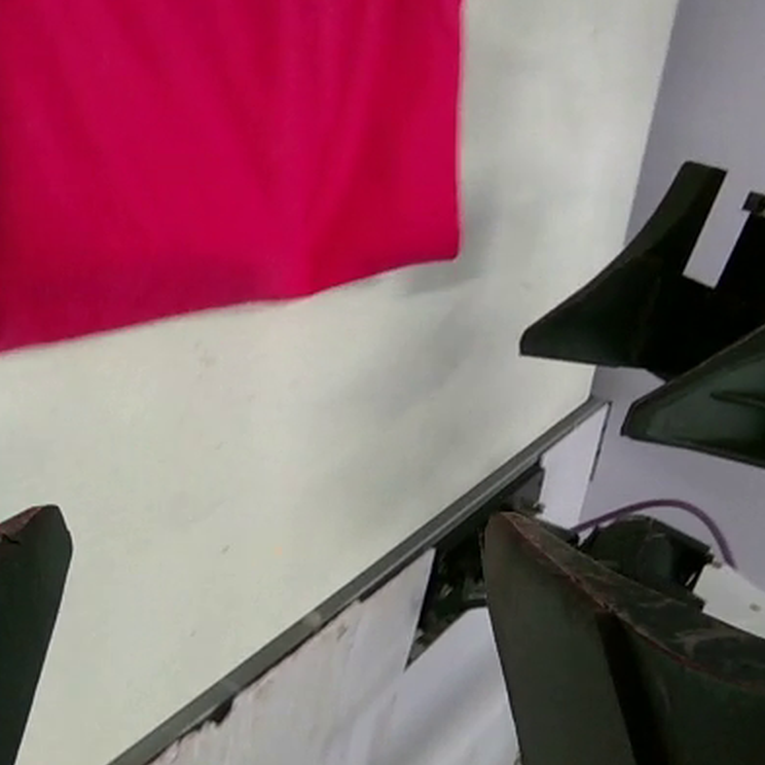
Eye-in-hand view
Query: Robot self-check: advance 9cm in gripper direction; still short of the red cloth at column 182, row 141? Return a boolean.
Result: True
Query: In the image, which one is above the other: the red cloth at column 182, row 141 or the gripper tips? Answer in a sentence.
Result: In the image, the red cloth at column 182, row 141 is above the gripper tips.
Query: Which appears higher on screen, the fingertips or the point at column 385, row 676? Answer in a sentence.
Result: The fingertips are higher in the image.
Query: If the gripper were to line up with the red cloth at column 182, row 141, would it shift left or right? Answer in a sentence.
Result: From the hand's current position, the red cloth at column 182, row 141 is to the left.
